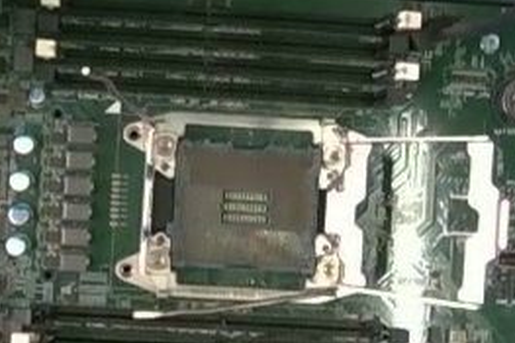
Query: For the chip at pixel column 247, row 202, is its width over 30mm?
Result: Yes.
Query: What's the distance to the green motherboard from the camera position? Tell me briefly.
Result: Roughly 319mm from the viewpoint.
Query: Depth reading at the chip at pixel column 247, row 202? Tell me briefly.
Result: Depth: 319mm.
